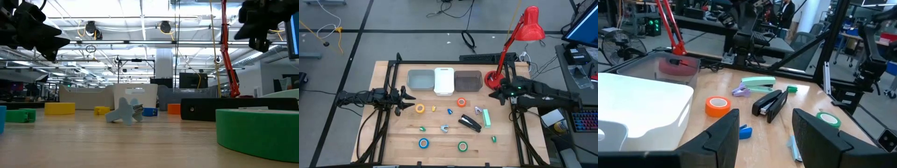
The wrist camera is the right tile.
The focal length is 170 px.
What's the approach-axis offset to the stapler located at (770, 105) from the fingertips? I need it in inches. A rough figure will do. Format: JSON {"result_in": 13}
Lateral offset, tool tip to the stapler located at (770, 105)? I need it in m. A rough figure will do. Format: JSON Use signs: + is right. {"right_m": 0.05}
